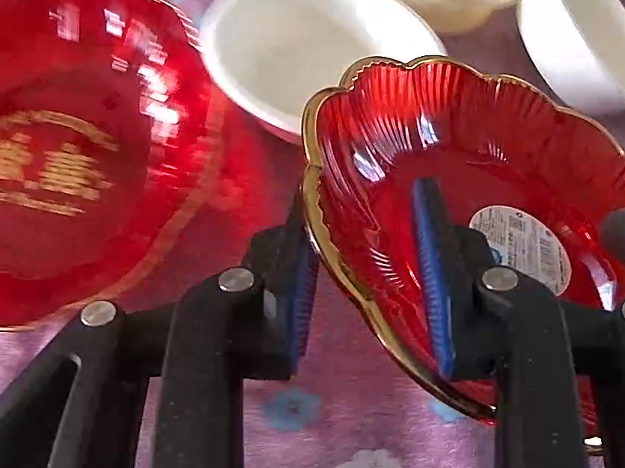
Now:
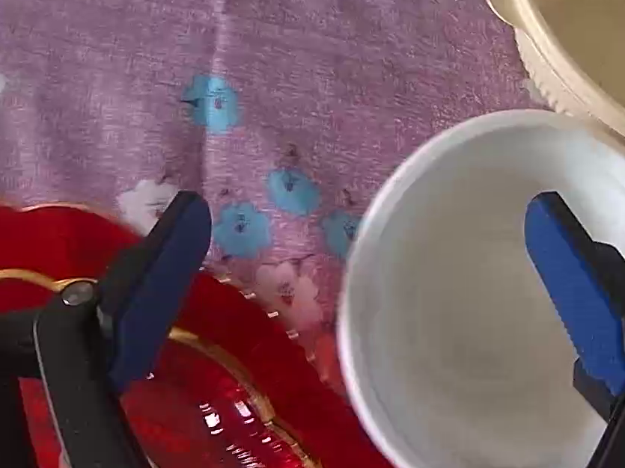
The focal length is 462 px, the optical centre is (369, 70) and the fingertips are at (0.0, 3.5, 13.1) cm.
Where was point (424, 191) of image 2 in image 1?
[252, 6]
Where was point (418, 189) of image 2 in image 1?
[247, 3]
